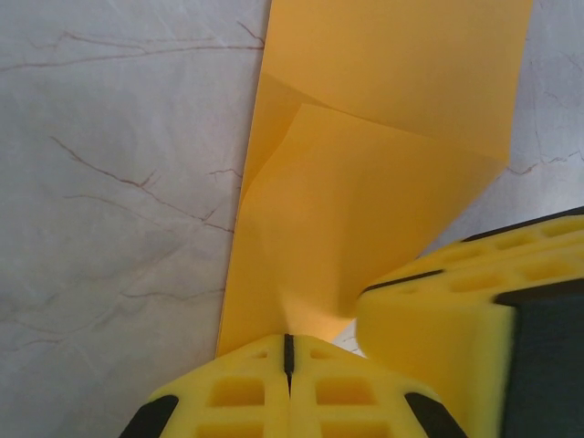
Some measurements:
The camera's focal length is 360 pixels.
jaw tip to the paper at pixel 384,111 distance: 7 cm
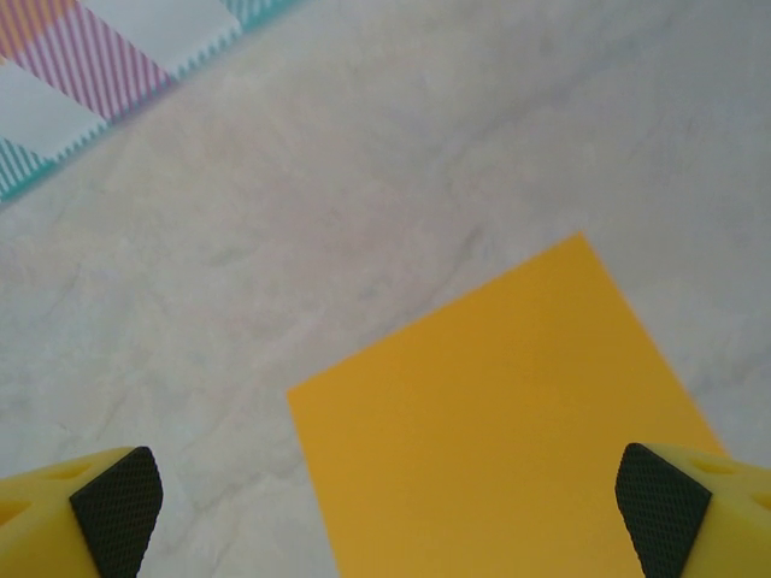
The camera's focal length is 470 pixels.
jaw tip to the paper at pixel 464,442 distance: 15 cm
